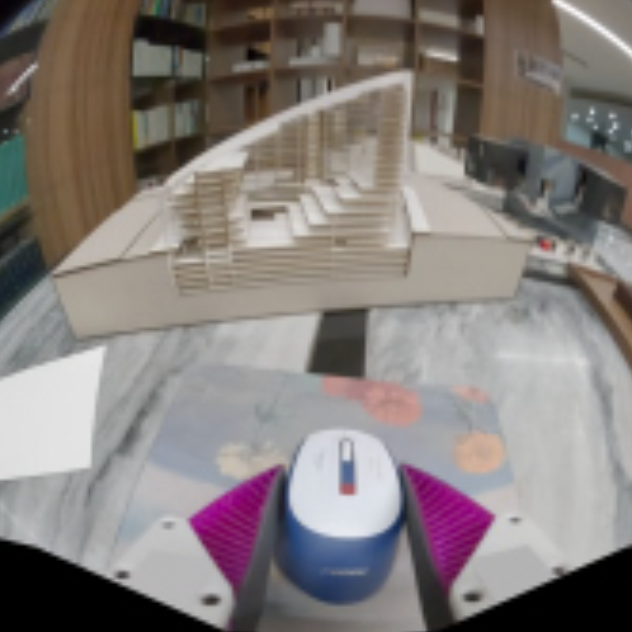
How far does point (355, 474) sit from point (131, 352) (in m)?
0.257

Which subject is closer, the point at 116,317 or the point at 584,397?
the point at 584,397

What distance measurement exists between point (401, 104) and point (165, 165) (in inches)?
89.87

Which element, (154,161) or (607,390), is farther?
(154,161)

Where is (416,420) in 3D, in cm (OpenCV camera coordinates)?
(7.5, 7.8, 23.3)

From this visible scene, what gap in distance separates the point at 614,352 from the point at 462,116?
3116 mm

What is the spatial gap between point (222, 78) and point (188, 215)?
2762mm

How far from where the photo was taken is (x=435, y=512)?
4.11 inches

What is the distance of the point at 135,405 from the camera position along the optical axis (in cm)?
24.2

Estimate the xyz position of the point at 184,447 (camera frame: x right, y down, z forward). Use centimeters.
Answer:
(-9.5, 9.2, 21.2)

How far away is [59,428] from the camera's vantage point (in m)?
0.212

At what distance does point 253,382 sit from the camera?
0.874 feet

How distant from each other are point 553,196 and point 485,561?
0.660m

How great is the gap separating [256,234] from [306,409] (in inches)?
7.30

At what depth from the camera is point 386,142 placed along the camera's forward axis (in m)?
0.269

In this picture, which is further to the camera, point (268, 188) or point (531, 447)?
point (268, 188)

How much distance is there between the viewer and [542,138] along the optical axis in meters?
1.901

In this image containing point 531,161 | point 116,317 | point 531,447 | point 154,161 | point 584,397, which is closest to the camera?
point 531,447

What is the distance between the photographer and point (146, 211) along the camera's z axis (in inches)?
16.10

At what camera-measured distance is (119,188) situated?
4.779 ft

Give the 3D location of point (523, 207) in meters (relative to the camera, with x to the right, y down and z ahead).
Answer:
(0.395, -0.219, 0.527)

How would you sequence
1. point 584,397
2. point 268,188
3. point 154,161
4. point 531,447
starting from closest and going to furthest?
point 531,447 → point 584,397 → point 268,188 → point 154,161

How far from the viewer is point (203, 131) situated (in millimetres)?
2234
